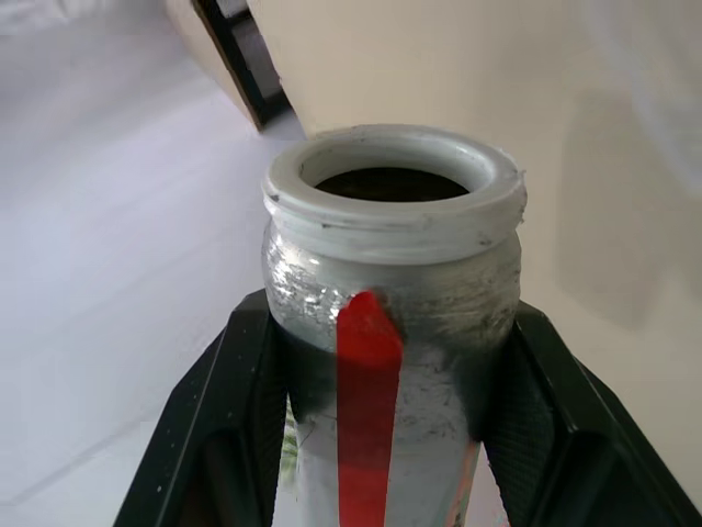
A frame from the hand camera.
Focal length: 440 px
Operator: I need to know: is pixel (465,340) over 150mm from the camera? Return JSON.
Robot: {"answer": false}
Operator: Give me the depth of the red strip seen at (368,363). (in mm) Return JSON.
Robot: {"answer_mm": 63}
Operator: Tell me the distance between pixel (416,131) and pixel (416,346). (in mm) Return JSON.
Robot: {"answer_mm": 37}
Operator: Along the viewing direction, how far away is pixel (395,410) in mm? Return JSON.
Robot: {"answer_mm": 68}
Operator: What's the z-distance of pixel (416,346) from the camera in mm? Return JSON.
Robot: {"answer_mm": 62}
Operator: what depth is pixel (418,354) at
(in mm) Return JSON.
Robot: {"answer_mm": 63}
Operator: Is it more than 50mm from the camera to pixel (335,466)? Return JSON.
Robot: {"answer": true}
Operator: How far away from the viewer does pixel (456,374) sit in mm? Return JSON.
Robot: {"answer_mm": 66}
